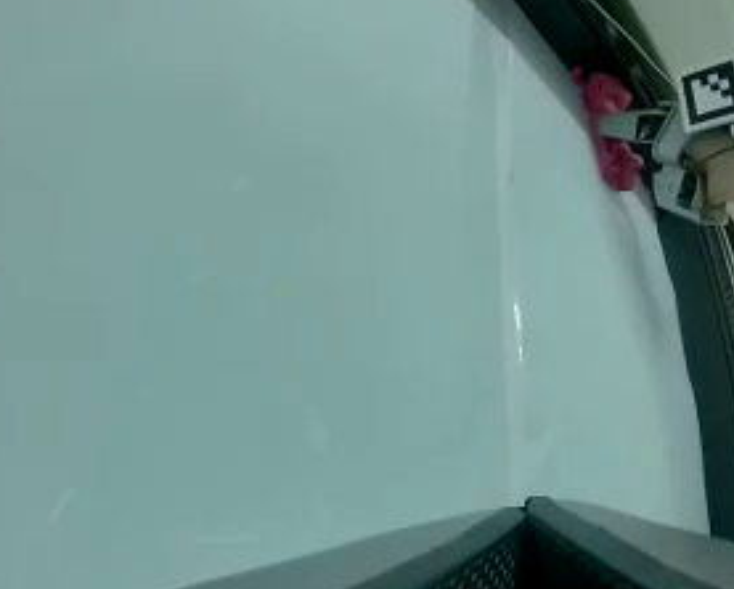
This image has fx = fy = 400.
[INFO] the point at x=642, y=128 z distance from camera (inches): 12.9
[INFO] the point at x=637, y=309 depth estimate (inches): 13.4
[INFO] the point at x=398, y=452 depth estimate (inches): 5.6
[INFO] the point at x=184, y=179 distance from the point at x=536, y=75 (inches): 14.4
[INFO] distance from the point at x=398, y=452 to the point at x=170, y=359 (inches): 3.2
[INFO] distance the point at x=642, y=128 to the point at x=353, y=237 (inches): 14.0
